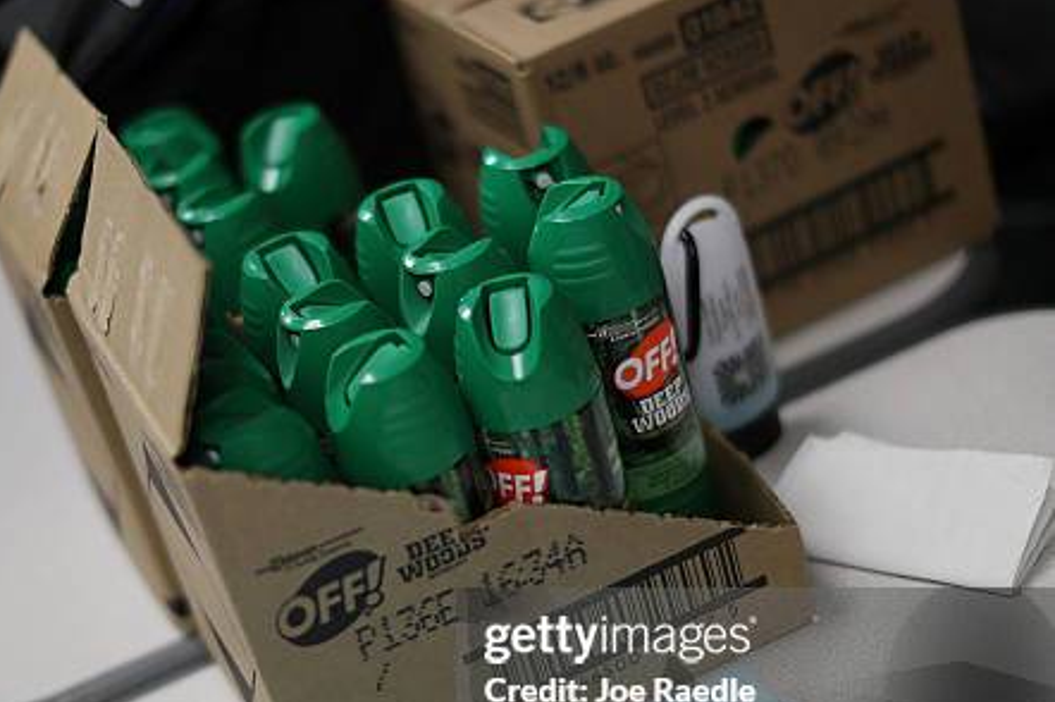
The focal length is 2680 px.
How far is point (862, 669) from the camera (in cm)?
113.8
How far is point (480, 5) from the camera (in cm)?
134.0
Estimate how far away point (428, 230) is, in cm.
118.9
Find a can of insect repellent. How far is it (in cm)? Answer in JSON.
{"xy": [626, 340], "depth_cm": 112.4}
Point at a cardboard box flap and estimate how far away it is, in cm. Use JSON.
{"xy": [142, 292], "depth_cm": 108.3}
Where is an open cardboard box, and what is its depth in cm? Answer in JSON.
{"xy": [337, 547], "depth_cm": 106.1}
